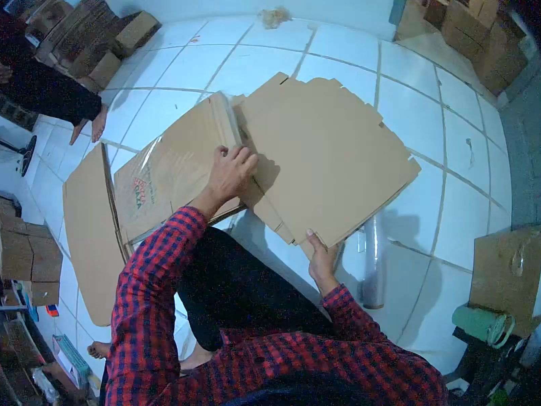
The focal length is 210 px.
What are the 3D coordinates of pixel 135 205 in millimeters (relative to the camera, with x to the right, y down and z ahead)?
(-432, 9, 567)

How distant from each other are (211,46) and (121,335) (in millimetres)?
1087

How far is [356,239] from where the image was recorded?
557 mm

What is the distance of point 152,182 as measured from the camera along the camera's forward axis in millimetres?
550

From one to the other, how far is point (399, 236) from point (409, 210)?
3.53 inches

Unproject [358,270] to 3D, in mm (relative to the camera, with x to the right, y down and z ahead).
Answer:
(249, 189, 528)

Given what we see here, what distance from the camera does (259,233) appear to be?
1.889 feet

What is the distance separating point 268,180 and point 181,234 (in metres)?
0.260

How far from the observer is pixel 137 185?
57.6 centimetres

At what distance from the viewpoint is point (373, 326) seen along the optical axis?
33.8 centimetres

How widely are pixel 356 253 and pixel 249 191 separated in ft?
1.127

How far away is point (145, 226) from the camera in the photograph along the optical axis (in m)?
0.538

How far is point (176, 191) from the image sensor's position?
0.510 m

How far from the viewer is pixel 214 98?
19.84 inches

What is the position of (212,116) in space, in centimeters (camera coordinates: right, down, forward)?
(-14.8, -22.4, 49.1)

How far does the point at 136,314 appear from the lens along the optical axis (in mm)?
184
